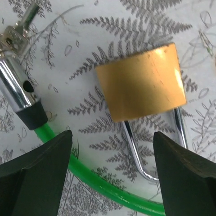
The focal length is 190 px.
In 3D, how far are the fingertips from the square brass padlock @ [141, 81]? No need to be exact. Answer: 2 in.
